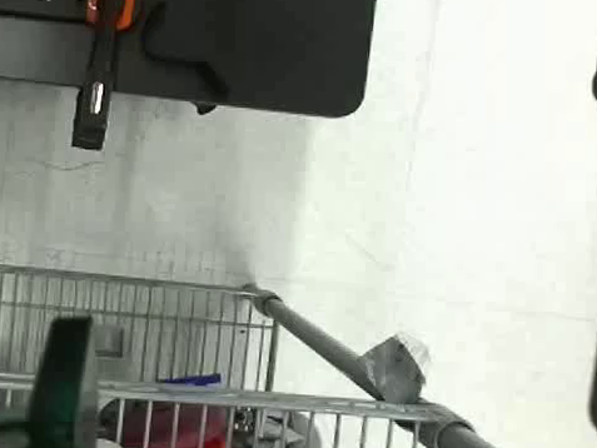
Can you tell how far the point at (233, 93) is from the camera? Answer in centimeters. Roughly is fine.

62

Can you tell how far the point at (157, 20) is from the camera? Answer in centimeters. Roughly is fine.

60

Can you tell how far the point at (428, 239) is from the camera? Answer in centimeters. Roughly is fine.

140

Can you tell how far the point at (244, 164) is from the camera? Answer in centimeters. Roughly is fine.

133

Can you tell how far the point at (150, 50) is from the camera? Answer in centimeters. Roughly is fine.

60

